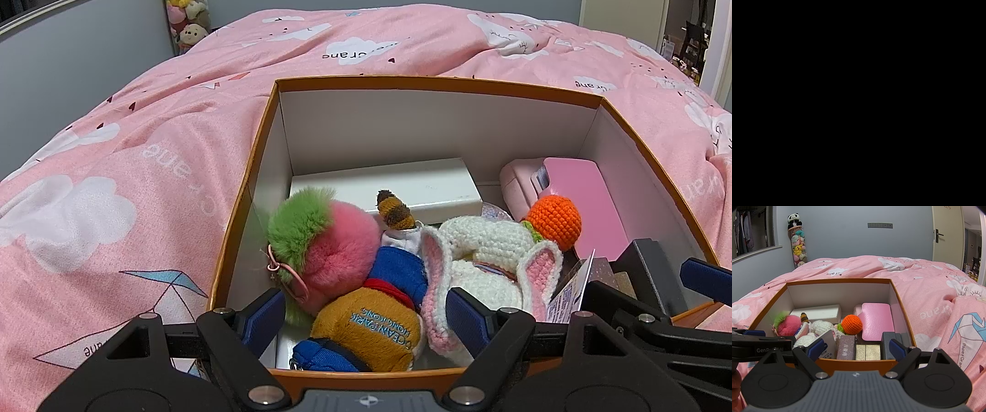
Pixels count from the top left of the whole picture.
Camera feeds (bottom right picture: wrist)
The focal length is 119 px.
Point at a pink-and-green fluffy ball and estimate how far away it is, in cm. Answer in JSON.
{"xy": [787, 324], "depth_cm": 24.1}
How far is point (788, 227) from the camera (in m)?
1.485
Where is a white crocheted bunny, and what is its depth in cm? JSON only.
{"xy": [821, 327], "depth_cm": 21.1}
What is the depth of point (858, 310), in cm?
30.9
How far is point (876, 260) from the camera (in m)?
0.725
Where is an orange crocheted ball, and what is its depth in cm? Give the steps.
Pixel: (852, 324)
Endpoints: (843, 318), (858, 333)
Apparent span = √((858 - 843)² + (333 - 318)²) = 21 px
Real span ≈ 4.3 cm
Depth = focal length × real span / apparent span = 119 × 4.3 / 21 = 24.4 cm
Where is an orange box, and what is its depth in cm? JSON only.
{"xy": [836, 280], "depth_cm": 29.6}
